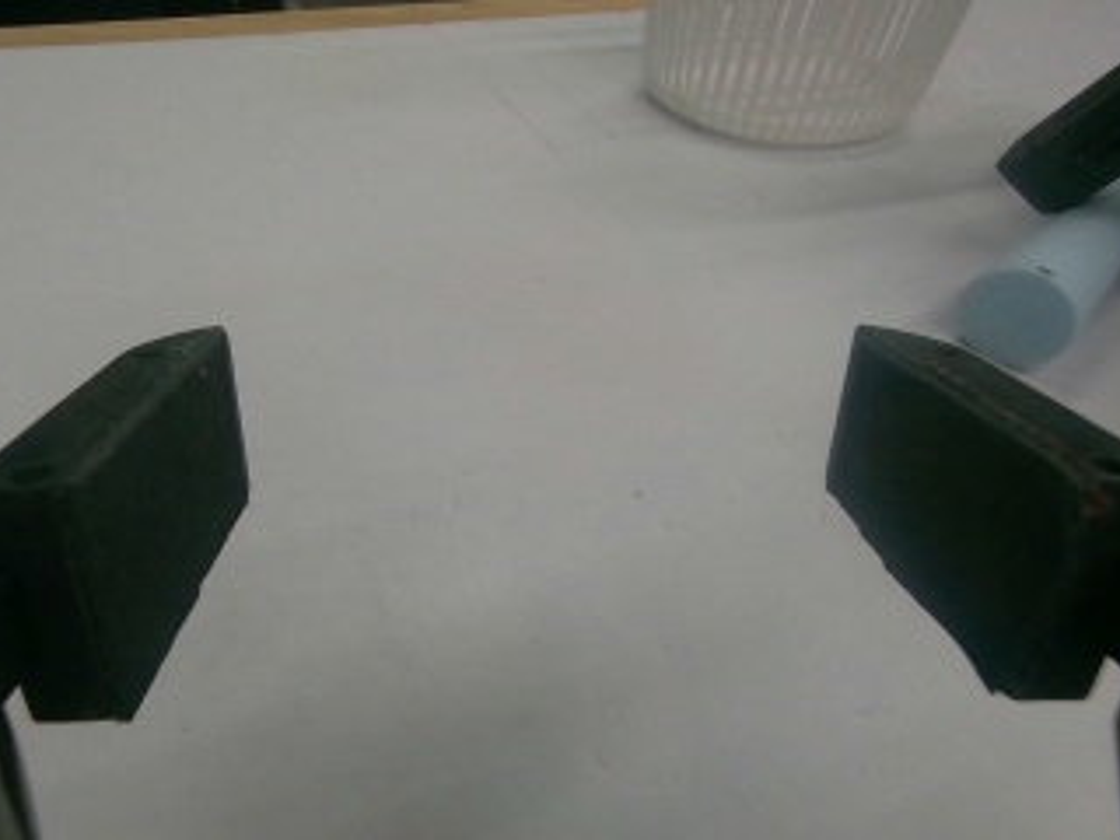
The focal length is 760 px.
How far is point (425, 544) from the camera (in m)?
0.16
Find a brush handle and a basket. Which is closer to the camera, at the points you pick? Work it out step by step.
Brush handle: pixel (1048, 288), depth ≈ 20.5 cm
Basket: pixel (803, 71), depth ≈ 29.2 cm
Comparison: 20.5 < 29.2
Closer: brush handle
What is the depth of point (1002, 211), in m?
0.30
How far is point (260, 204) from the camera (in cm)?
25.8
